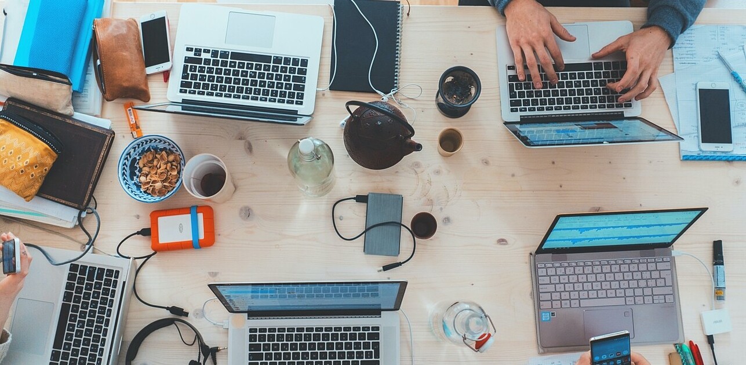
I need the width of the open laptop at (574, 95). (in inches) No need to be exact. Best guess: 11in.
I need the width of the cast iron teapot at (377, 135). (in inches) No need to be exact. Best guess: 6in.
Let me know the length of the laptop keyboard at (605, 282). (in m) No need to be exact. That's around 0.28m.
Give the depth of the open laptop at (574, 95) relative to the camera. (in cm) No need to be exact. 111cm or so.
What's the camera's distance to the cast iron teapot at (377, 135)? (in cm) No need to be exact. Roughly 94cm.
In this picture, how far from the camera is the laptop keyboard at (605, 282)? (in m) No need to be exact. Looks like 1.07m.
